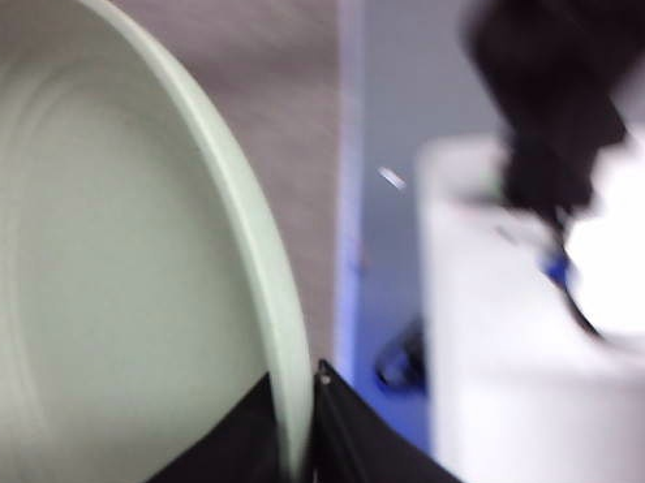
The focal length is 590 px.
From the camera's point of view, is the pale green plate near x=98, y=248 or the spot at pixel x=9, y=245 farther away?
the spot at pixel x=9, y=245
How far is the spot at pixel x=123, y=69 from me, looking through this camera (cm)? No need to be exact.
15 cm
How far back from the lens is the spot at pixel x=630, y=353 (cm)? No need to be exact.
35 cm
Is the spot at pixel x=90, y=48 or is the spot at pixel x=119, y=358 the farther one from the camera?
the spot at pixel x=119, y=358
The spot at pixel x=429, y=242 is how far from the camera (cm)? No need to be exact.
40 cm
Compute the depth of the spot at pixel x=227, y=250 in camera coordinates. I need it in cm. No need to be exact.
14 cm
